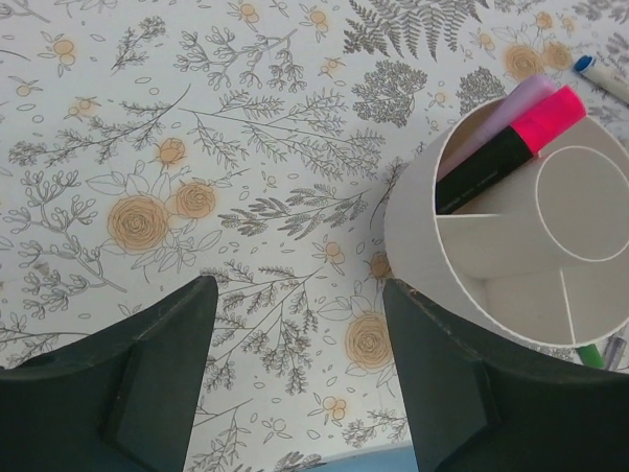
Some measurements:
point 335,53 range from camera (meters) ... 0.334
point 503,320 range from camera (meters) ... 0.279
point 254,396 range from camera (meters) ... 0.269
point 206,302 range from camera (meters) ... 0.136
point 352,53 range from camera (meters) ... 0.337
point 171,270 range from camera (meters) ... 0.273
